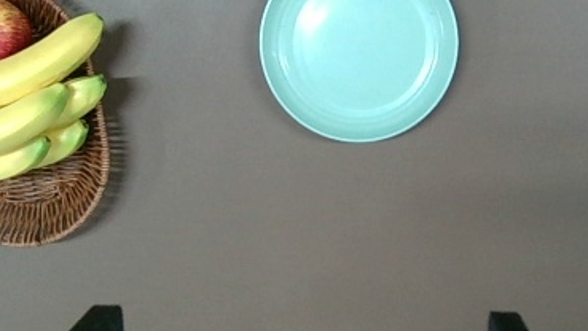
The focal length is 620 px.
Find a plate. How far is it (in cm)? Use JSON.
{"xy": [360, 26], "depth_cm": 63.4}
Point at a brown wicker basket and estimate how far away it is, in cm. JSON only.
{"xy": [34, 209], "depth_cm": 66.2}
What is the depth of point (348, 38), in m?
0.64
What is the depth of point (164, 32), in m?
0.65
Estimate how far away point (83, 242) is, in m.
0.68
